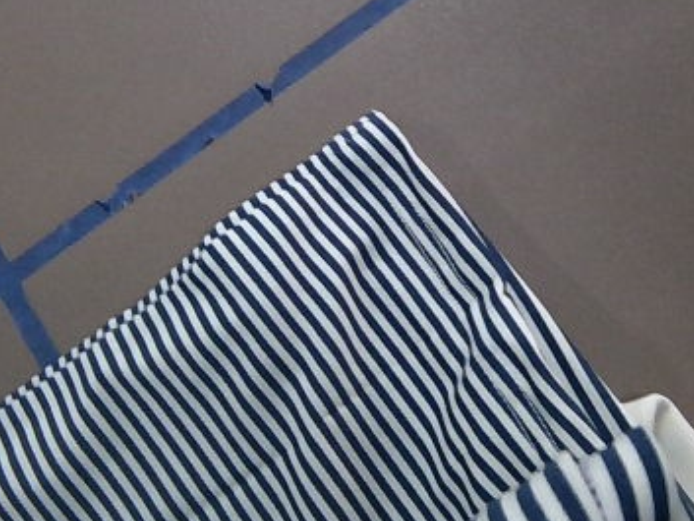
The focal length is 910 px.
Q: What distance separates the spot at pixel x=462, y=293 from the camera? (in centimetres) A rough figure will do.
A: Close to 31 centimetres.
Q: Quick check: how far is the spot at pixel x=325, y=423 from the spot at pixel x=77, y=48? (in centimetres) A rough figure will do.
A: Best guess: 19 centimetres.
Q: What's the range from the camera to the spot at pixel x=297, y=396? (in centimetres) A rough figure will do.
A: The spot at pixel x=297, y=396 sits about 31 centimetres away.
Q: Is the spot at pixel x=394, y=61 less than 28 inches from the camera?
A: yes
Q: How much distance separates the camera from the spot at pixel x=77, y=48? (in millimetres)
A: 384 millimetres from the camera.
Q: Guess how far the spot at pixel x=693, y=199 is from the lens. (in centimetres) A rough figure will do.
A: Depth: 32 centimetres.
